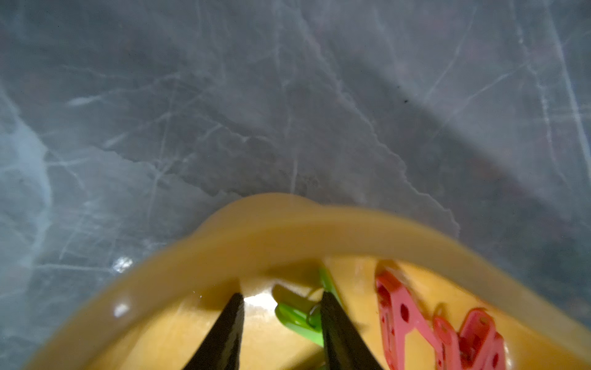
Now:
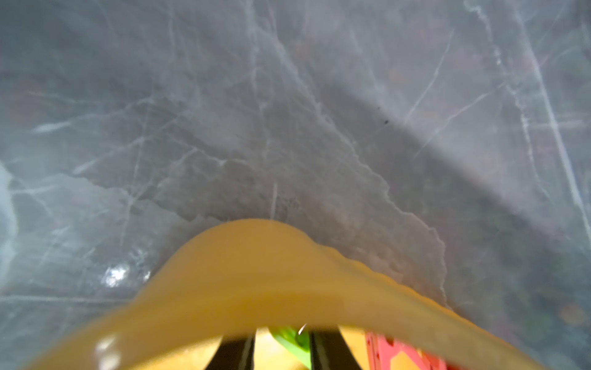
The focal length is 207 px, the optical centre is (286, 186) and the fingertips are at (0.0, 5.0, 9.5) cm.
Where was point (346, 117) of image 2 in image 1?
[366, 95]
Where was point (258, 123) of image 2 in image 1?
[280, 100]
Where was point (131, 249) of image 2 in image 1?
[158, 223]
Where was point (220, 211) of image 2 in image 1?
[242, 187]
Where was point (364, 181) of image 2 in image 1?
[382, 161]
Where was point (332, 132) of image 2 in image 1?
[352, 110]
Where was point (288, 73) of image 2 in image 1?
[311, 50]
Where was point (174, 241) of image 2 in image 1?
[198, 215]
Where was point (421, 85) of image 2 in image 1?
[442, 64]
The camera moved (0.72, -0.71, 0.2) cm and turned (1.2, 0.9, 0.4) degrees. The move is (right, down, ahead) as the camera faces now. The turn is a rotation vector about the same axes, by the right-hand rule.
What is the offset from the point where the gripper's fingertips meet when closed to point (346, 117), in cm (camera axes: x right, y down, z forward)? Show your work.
Same point in image 1: (366, 95)
Lens distortion: small, but non-square pixels can throw off triangulation
Depth by eye ≈ 8.8 cm
Right of the camera ≈ 2.6 cm
Down from the camera ≈ -2.7 cm
From the fingertips = (right, down, depth) - fingertips = (2.6, -2.7, 8.8) - (0.0, 5.0, 9.5) = (2.6, -7.7, -0.7) cm
Would the fingertips close on that exact spot? no
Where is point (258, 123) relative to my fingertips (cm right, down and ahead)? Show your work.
Same point in image 1: (280, 100)
Lens distortion: small
Corrected for the turn = (280, 100) rotated by (-1.2, -0.9, -0.4) degrees = (276, 105)
Disparity in x = 276 - 258 = 18 px
Pixels from centre = 276 - 286 = -10 px
Depth = (focal length × move right - pixels from centre × move ahead) / disparity = (207 × 0.72 - (-10) × 0.2) / 18 = (149.04 - (-2)) / 18 = 151.04 / 18 = 8.4 cm
Right of the camera ≈ -1.1 cm
Down from the camera ≈ -2.4 cm
From the fingertips = (right, down, depth) - fingertips = (-1.1, -2.4, 8.4) - (0.0, 5.0, 9.5) = (-1.1, -7.4, -1.1) cm
Would the fingertips close on that exact spot? no
